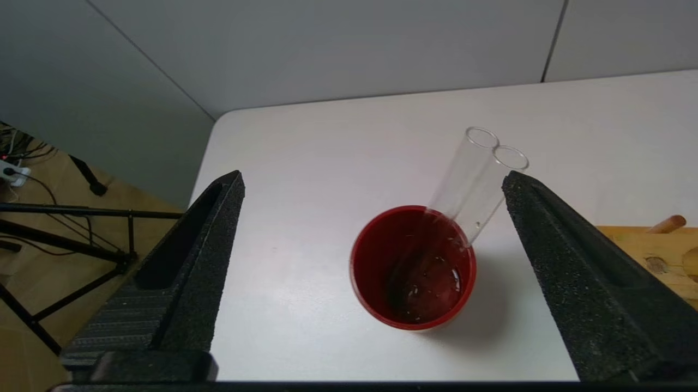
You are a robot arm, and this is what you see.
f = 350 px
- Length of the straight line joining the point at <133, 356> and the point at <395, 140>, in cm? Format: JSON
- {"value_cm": 34.8}
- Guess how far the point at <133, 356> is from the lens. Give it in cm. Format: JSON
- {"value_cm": 6.1}
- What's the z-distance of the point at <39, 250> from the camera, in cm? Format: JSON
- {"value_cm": 159.6}
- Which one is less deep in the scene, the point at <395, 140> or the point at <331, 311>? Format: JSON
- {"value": "point at <331, 311>"}
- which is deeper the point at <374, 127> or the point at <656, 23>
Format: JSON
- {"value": "point at <374, 127>"}
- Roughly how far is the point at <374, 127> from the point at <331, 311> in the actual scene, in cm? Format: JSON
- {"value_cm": 20.4}
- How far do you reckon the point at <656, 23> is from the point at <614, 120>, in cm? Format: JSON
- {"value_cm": 8.2}
